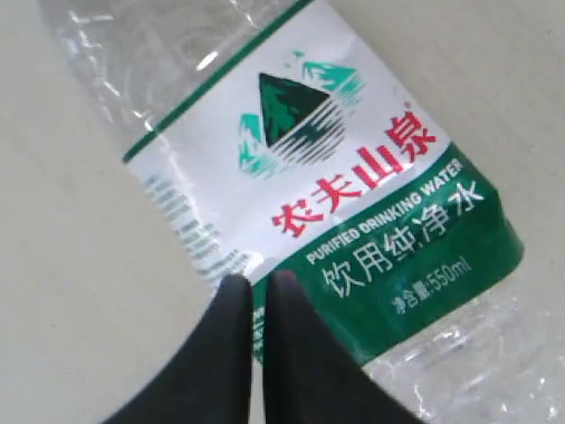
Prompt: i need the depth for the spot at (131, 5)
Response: 18.0 cm.

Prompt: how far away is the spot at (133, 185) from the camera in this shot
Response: 20.0 cm.

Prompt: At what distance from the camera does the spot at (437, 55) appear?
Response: 16.8 cm.

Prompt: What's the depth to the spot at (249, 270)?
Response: 16.6 cm.

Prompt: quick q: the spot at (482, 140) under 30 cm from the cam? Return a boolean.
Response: True

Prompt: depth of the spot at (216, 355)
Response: 8.4 cm.

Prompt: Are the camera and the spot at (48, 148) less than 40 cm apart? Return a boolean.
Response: True

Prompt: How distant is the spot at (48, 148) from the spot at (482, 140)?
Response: 15.3 cm.

